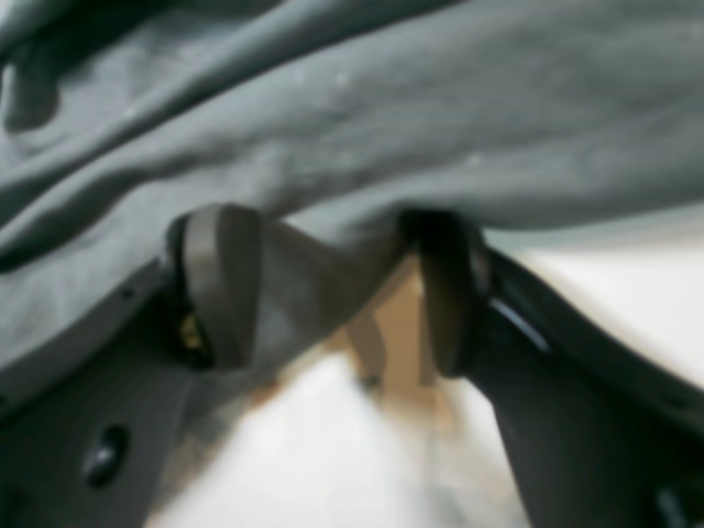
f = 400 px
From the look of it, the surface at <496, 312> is 7.9 centimeters from the camera.
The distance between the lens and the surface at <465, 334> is 8.5 centimeters.
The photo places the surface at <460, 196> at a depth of 9.6 centimeters.
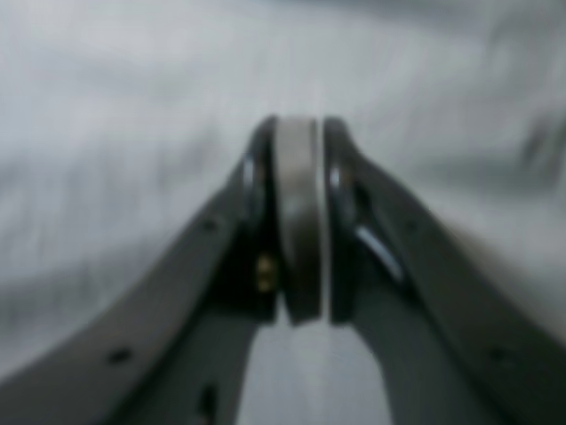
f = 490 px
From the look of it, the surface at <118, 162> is 18.7 centimeters from the camera.
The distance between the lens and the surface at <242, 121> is 18.3 centimeters.
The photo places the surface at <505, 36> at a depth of 17.5 centimeters.
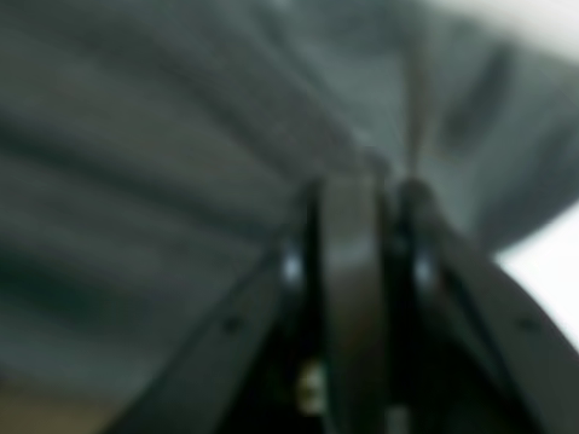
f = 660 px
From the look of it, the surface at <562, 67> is 16.9 centimeters from the camera.
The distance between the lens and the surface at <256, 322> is 8.7 centimeters.
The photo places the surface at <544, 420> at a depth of 6.2 centimeters.
